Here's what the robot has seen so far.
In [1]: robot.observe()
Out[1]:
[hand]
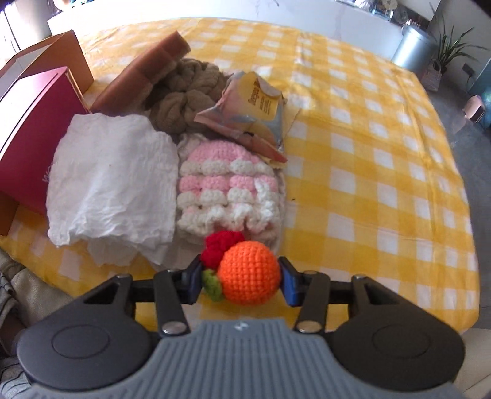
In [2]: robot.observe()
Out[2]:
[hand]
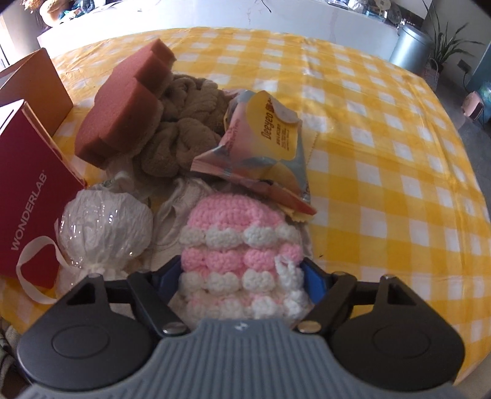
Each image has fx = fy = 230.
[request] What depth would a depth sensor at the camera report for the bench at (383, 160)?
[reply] Roughly 22.1 centimeters.
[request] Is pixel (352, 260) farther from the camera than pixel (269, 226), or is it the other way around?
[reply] Pixel (352, 260) is farther.
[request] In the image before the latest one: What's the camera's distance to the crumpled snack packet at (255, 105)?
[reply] Depth: 21.1 centimeters.
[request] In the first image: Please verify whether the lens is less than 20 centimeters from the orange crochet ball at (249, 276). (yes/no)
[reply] yes
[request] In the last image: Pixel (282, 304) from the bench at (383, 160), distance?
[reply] That's roughly 20.8 centimeters.
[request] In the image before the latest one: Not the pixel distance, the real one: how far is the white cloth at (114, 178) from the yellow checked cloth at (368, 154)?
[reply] 28.4 centimeters
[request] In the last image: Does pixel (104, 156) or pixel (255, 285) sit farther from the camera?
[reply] Pixel (104, 156) is further.
